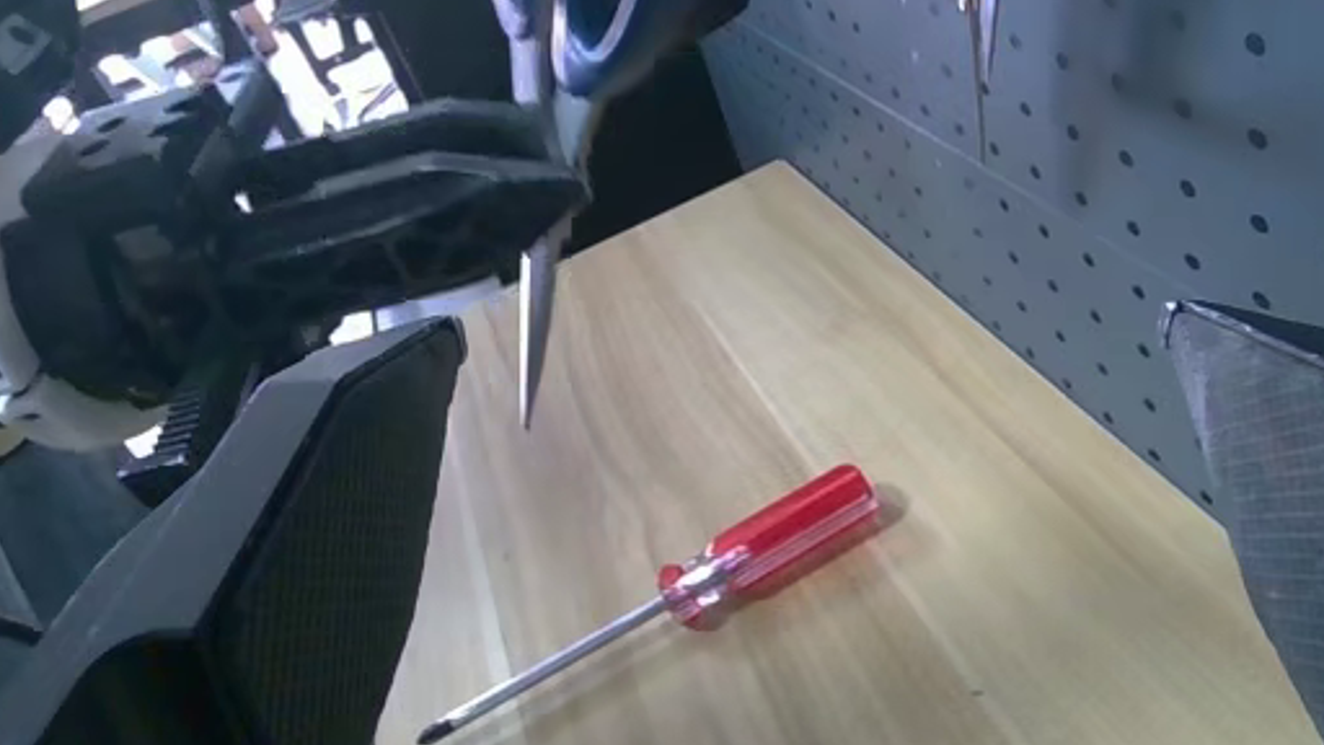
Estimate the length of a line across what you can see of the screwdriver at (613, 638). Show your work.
Physical size ≈ 18.4 cm
Opposite edges: (432, 744), (872, 488)
Size in pixels = sqrt((872 - 432)^2 + (744 - 488)^2) = 509 px
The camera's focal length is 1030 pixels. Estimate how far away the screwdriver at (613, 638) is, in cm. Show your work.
Depth = focal length * physical size / size in pixels = 1030 * 18.4 / 509 = 37.2 cm
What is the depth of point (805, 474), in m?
0.412
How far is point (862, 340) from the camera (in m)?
0.471
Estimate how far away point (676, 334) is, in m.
0.525
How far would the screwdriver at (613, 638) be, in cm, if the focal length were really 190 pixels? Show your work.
Depth = focal length * physical size / size in pixels = 190 * 18.4 / 509 = 6.9 cm
